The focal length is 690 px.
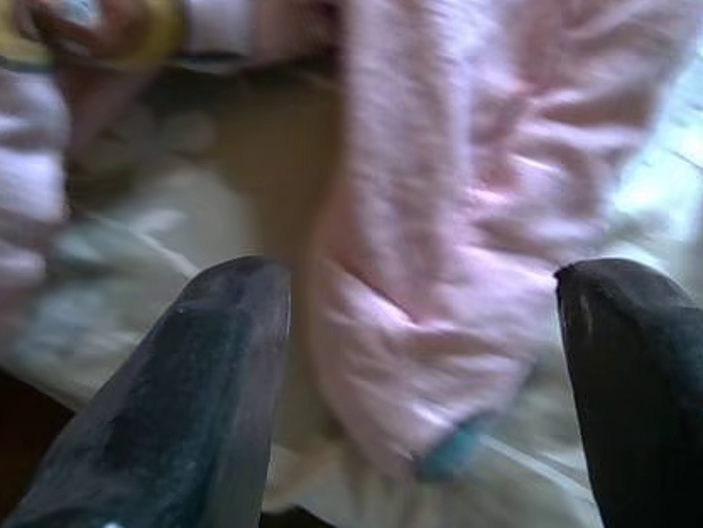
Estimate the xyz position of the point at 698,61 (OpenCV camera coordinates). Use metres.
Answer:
(0.151, -0.088, 0.281)

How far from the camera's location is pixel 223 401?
0.208 feet

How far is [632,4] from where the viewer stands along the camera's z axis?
0.714 ft

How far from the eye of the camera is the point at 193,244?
0.937 feet

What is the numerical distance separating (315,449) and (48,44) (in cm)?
18.1

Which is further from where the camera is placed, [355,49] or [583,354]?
[355,49]

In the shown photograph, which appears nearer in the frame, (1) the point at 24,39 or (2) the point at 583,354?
(2) the point at 583,354

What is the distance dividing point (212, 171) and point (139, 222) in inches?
1.47

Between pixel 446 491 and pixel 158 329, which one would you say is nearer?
pixel 158 329

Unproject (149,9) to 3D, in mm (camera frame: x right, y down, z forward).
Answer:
(-71, -89, 237)

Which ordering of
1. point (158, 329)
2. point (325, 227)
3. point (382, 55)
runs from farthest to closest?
point (325, 227) → point (382, 55) → point (158, 329)

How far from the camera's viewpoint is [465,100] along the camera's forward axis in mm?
223

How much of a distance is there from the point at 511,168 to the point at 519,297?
0.148 feet

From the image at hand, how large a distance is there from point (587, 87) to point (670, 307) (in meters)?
0.172

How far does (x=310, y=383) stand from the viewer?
0.903 feet

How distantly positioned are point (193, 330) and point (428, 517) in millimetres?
231

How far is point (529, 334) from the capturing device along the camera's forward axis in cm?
23.9

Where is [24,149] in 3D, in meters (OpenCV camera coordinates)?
(-0.112, -0.039, 0.238)

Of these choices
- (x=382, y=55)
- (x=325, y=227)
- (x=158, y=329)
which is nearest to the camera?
(x=158, y=329)

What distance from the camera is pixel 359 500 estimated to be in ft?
0.930

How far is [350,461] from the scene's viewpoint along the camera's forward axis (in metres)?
0.278

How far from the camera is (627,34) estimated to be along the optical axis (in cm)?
22.0

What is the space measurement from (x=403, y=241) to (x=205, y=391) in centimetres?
17.1
